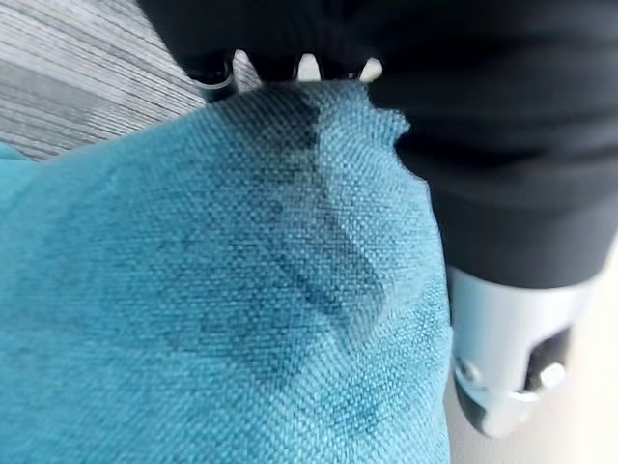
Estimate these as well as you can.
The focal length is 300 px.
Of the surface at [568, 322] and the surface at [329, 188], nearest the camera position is the surface at [568, 322].
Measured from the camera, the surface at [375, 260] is 86mm away.
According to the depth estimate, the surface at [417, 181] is 95mm from the camera.
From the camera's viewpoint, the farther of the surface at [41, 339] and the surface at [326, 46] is the surface at [41, 339].
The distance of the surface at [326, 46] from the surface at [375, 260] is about 53mm.
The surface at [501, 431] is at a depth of 82mm.
